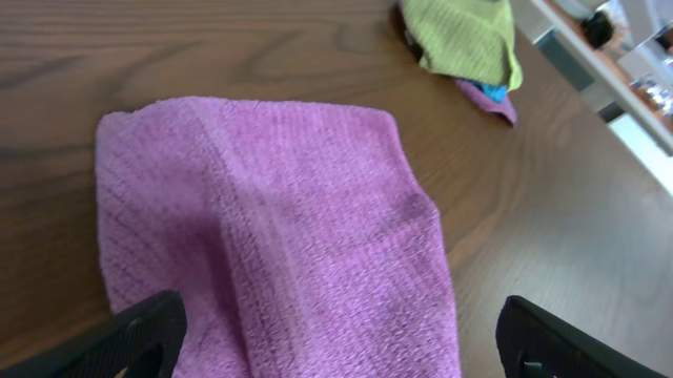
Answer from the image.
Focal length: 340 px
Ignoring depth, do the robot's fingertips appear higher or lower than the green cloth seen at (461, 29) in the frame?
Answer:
Lower.
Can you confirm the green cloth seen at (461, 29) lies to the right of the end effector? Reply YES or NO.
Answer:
YES.
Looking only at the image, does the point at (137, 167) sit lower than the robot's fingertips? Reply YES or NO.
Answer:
NO.
